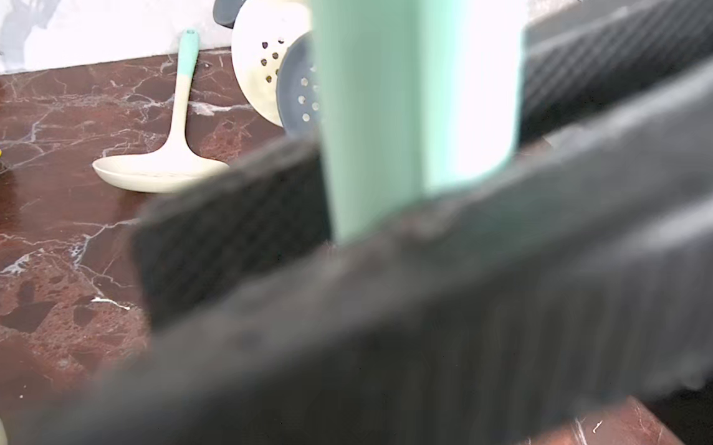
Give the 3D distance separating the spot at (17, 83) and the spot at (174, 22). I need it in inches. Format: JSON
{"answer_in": 7.1}
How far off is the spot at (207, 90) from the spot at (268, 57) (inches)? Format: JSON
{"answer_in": 7.9}
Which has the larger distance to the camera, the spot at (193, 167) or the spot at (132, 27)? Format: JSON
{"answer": "spot at (132, 27)"}
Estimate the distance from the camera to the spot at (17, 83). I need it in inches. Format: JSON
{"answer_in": 19.9}
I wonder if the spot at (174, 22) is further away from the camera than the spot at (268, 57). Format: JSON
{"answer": true}
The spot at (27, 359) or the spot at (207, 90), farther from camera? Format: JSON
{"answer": "spot at (207, 90)"}
